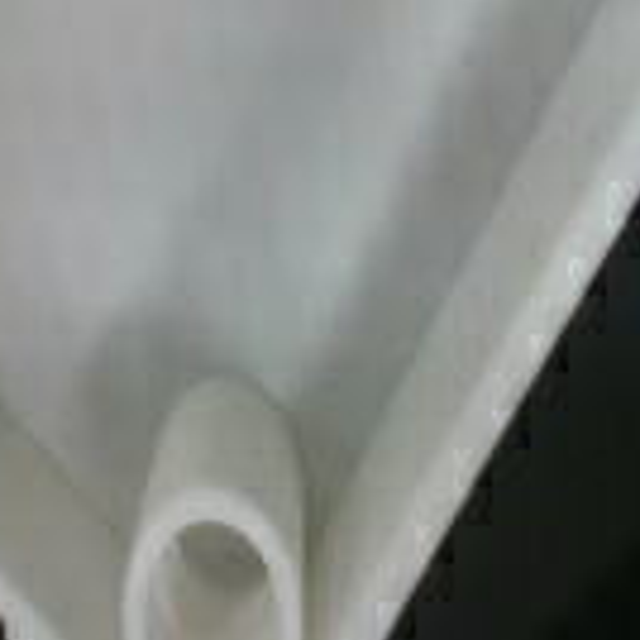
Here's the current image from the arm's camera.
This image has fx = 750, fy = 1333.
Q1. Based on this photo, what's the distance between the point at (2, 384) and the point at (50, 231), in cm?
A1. Approximately 2.3 cm

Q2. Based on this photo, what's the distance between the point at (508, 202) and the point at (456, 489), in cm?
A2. Approximately 3.4 cm

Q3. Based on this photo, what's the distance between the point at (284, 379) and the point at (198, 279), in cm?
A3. Approximately 2.1 cm

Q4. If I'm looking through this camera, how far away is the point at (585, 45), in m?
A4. Approximately 0.140 m

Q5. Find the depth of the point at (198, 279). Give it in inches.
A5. Approximately 5.9 in

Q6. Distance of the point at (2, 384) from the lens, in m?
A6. Approximately 0.154 m

